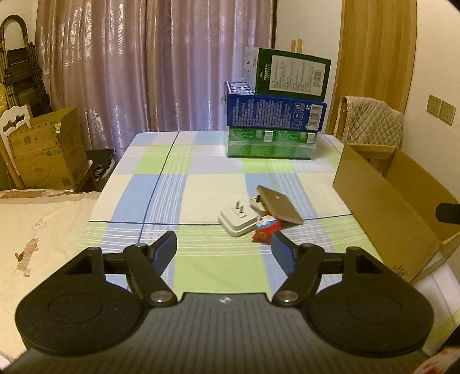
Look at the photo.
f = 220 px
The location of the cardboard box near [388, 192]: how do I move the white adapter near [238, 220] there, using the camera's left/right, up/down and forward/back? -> Right: 27.7cm, up: 4.9cm and back: 7.4cm
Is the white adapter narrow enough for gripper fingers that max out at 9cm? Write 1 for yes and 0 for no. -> 1
